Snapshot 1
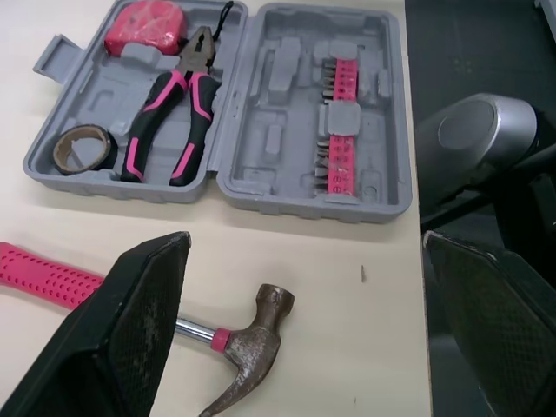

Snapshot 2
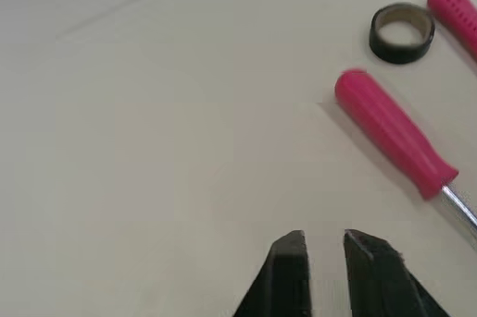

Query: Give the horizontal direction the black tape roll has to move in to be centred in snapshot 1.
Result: Right.
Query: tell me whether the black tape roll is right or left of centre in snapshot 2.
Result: Right.
